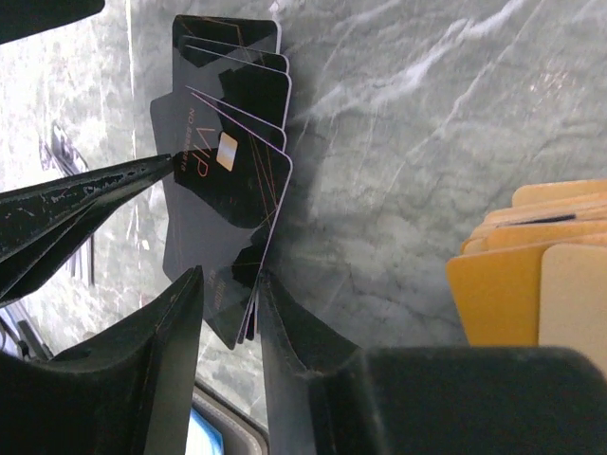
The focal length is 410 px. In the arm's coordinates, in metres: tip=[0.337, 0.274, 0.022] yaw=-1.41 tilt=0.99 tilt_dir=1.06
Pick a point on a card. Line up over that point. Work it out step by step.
Card: at (591, 283)
Spot straight below the gripper: (234, 275)
Gap right in the picture ≈ 0.098 m
Gap up in the picture ≈ 0.036 m
Picture right, in the arm's axes = (cos(yaw), sin(yaw)) = (cos(-1.41), sin(-1.41)) = (0.160, -0.987)
Picture up, in the arm's axes = (-sin(yaw), cos(yaw)) = (0.987, 0.160)
Move = gap right · picture right + gap up · picture up = 0.098 · (0.160, -0.987) + 0.036 · (0.987, 0.160) = (0.051, -0.091) m
New position = tip + move = (0.337, 0.274) + (0.051, -0.091) = (0.388, 0.183) m
Length of the move = √(0.051² + (-0.091)²) = 0.104 m
Lined up before moving (within 0.02 m)? 0.104 ≥ 0.02, so no
